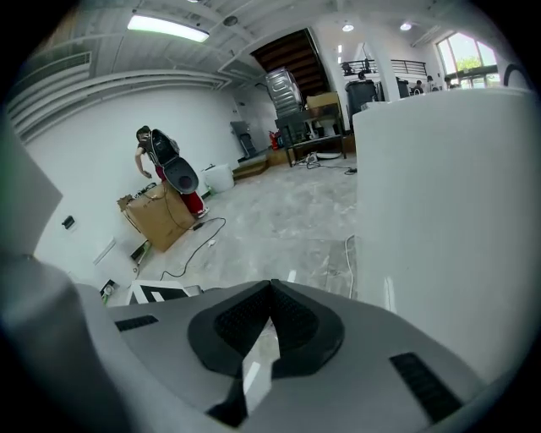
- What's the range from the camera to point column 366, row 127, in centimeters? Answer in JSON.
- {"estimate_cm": 21.6}
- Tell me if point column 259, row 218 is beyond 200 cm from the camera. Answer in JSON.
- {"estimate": false}
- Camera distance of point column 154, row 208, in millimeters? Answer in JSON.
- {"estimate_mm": 1058}
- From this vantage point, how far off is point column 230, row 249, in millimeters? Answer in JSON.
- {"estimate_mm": 866}
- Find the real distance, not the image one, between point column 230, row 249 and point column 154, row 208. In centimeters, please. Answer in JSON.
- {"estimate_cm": 100.9}
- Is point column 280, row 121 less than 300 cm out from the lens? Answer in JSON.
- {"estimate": true}
